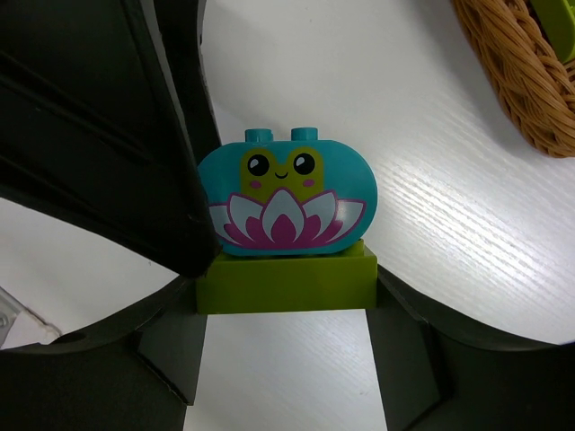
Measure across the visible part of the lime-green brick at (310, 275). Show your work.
Actual size ≈ 6.2 cm
Edges: (198, 280), (376, 273)
Size in pixels = √((376 - 198)² + (280 - 273)²) = 178 px
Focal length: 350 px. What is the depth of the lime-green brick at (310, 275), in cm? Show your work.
Depth = focal length · actual size / size in pixels = 350 · 6.2 / 178 = 12.2 cm
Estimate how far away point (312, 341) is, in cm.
25.6
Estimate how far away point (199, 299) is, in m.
0.122
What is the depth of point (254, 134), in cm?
11.6
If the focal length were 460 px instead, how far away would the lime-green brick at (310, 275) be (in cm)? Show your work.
Depth = focal length · actual size / size in pixels = 460 · 6.2 / 178 = 16.0 cm
